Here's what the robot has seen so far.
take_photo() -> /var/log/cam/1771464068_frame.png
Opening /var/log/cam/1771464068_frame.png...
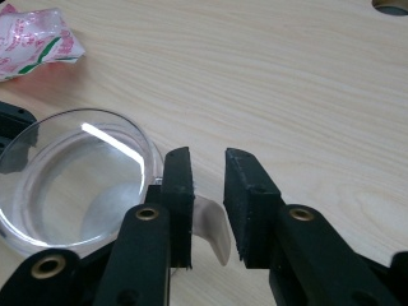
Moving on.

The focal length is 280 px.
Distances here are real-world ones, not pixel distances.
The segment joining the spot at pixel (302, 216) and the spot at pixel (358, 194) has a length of 16.9 cm.
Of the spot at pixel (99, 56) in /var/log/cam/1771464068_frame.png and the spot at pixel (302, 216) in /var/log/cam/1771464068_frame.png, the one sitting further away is the spot at pixel (99, 56) in /var/log/cam/1771464068_frame.png.
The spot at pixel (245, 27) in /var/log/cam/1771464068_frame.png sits 33.9 cm from the camera.
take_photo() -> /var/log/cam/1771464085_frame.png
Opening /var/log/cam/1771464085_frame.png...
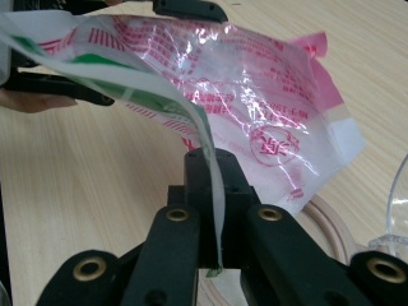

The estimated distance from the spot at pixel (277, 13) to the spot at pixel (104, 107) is 30.0 cm.
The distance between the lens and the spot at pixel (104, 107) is 31.2 cm.
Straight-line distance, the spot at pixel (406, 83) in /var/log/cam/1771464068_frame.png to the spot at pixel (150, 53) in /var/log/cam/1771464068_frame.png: 26.3 cm.
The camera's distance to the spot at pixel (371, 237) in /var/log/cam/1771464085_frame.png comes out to 22.7 cm.
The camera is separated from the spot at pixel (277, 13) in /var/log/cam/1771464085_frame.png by 42.8 cm.
